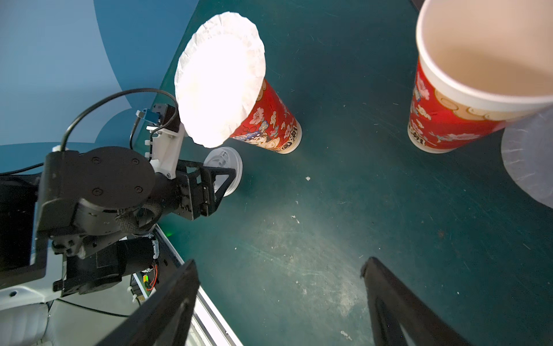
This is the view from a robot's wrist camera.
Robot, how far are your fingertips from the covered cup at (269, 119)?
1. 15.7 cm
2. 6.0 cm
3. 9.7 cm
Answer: 1
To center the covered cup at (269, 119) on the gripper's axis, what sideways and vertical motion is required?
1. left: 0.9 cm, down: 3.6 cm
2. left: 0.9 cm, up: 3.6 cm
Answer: 2
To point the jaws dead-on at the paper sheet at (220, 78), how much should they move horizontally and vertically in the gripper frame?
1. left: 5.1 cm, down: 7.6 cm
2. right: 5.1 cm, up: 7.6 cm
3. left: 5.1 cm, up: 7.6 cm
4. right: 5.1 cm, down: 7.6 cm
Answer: 3
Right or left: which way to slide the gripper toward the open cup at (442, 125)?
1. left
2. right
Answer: 2
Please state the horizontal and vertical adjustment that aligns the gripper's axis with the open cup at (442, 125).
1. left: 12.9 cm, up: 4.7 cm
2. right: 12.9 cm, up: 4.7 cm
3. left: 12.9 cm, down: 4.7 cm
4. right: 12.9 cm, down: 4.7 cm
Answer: 2
